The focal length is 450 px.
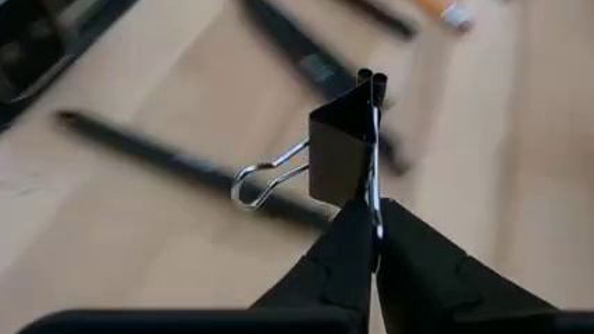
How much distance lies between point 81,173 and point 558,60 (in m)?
0.285

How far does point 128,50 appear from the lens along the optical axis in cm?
24.0

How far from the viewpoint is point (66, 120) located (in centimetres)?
21.0

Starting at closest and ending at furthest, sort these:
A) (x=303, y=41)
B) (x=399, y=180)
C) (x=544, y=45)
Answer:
(x=399, y=180), (x=303, y=41), (x=544, y=45)

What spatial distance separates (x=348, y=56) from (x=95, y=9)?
14.5 cm

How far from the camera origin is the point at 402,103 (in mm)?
244

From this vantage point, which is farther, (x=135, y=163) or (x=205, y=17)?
(x=205, y=17)

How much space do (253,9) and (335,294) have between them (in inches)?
9.02

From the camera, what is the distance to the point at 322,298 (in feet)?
0.204

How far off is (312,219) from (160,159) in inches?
2.81

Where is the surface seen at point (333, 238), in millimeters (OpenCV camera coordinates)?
(7, 13, 82)

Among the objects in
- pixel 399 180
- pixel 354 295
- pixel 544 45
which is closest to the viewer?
pixel 354 295

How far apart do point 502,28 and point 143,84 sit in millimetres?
230

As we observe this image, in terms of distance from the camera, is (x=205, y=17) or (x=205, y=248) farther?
(x=205, y=17)

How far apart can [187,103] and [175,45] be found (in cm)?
4.2

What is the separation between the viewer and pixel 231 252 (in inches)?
7.46

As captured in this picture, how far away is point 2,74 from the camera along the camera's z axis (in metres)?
0.192

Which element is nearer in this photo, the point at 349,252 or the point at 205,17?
the point at 349,252

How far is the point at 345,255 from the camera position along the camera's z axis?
0.075m

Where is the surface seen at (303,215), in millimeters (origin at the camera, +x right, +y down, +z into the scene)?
(3, 20, 194)

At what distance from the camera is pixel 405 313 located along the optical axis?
0.075 meters

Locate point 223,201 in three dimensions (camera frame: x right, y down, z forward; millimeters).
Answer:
(-32, 15, 201)

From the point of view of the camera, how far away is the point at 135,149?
0.665 feet
